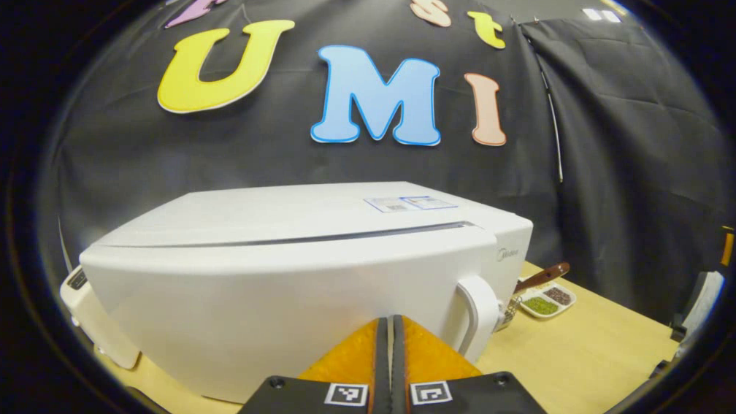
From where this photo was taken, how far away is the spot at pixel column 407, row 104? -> 58.3 centimetres
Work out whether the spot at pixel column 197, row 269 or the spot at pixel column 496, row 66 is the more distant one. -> The spot at pixel column 496, row 66
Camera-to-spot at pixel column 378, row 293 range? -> 13.7 centimetres
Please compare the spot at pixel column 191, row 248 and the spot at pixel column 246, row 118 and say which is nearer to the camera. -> The spot at pixel column 191, row 248
